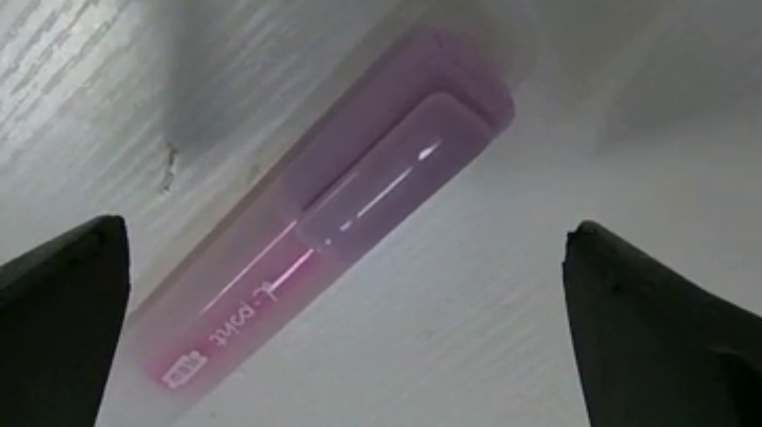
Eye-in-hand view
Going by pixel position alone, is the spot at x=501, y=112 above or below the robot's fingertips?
above
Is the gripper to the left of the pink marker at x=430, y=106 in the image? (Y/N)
Y
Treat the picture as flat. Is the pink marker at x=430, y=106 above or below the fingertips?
above
